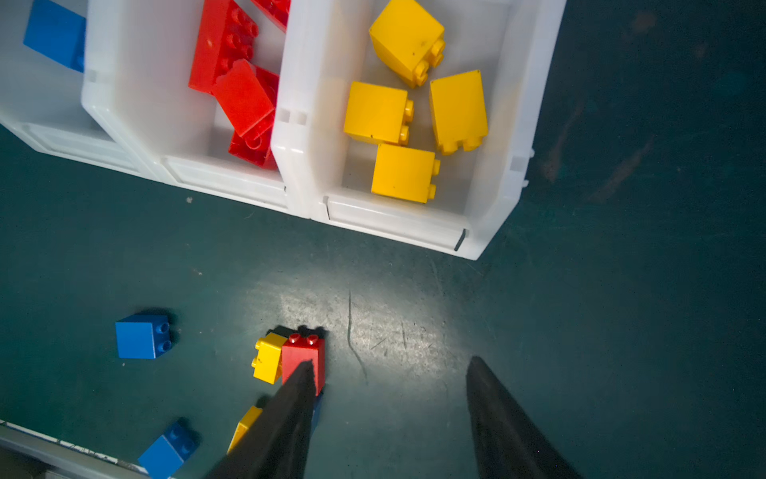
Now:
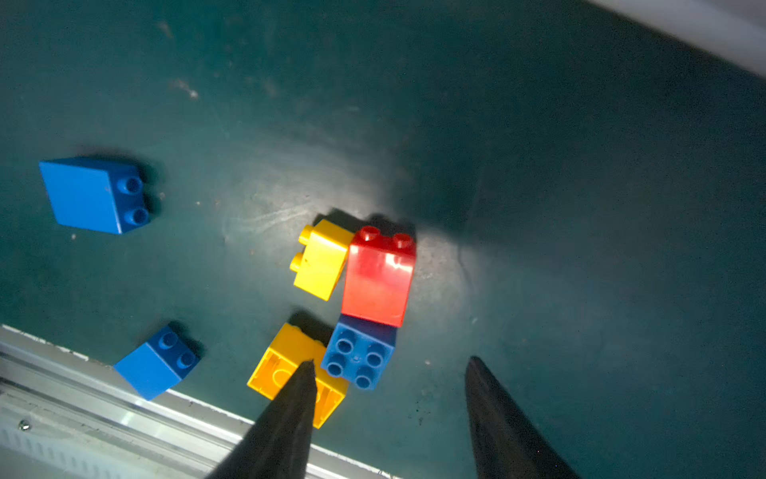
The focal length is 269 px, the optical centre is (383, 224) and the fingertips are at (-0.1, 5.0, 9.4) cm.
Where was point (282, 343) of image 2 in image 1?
[248, 419]
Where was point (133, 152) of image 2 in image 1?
[165, 308]
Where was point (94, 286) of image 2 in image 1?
[131, 398]
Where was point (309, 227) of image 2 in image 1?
[261, 338]
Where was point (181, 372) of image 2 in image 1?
[184, 456]
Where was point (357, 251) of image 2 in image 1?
[286, 349]
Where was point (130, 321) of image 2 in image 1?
[152, 422]
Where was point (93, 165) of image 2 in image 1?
[145, 320]
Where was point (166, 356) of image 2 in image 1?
[175, 444]
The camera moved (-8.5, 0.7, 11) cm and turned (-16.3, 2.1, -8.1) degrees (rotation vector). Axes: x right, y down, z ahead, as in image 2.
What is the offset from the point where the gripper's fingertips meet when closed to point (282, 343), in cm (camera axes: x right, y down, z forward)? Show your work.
Match in image 1: (248, 419)
Lens distortion: small
Corrected for the turn = (248, 419) rotated by (16.3, -2.1, 8.1) degrees = (236, 305)
Disparity in x = 236 − 282 = -46 px
Pixels from centre = 236 − 383 = -147 px
Depth = (focal length × move right − pixels from centre × move ahead) / disparity = (269 × (-8.5) − (-147) × 11) / (-46) = (-2286.5 − (-1617)) / (-46) = -669.5 / (-46) = 14.6 cm
Right of the camera ≈ -5.5 cm
Down from the camera ≈ 6.1 cm
Offset = (right, down, depth) − fingertips = (-5.5, 6.1, 14.6) − (-0.1, 5.0, 9.4) = (-5.4, 1.1, 5.2) cm
Between the fingers? no
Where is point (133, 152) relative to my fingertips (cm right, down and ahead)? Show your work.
Match in image 1: (165, 308)
Lens distortion: small, but non-square pixels can throw off triangulation
Depth ≈ 14.3 cm
Right of the camera ≈ -13.3 cm
Down from the camera ≈ -3.6 cm
Offset = (right, down, depth) − fingertips = (-13.3, -3.6, 14.3) − (-0.1, 5.0, 9.4) = (-13.2, -8.6, 4.9) cm
Between the fingers? no
